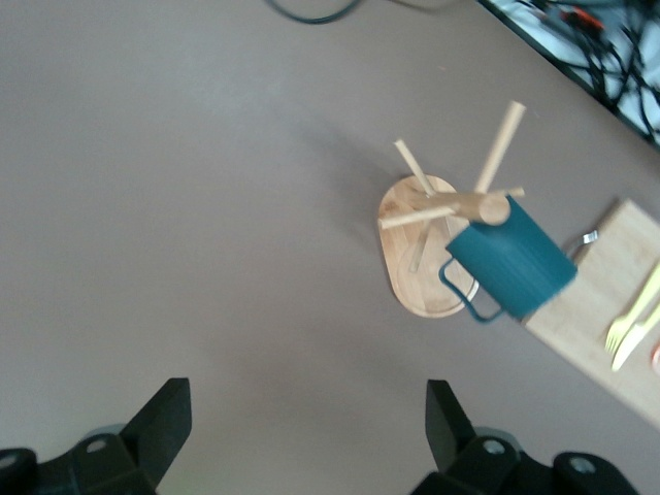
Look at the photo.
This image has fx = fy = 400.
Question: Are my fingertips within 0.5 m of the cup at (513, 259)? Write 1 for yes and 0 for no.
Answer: 1

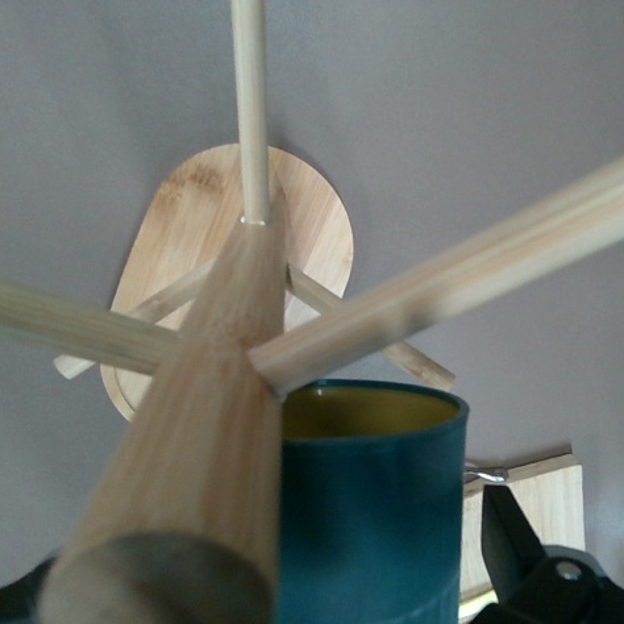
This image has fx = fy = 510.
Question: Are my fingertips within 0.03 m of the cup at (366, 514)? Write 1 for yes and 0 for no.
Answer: 0

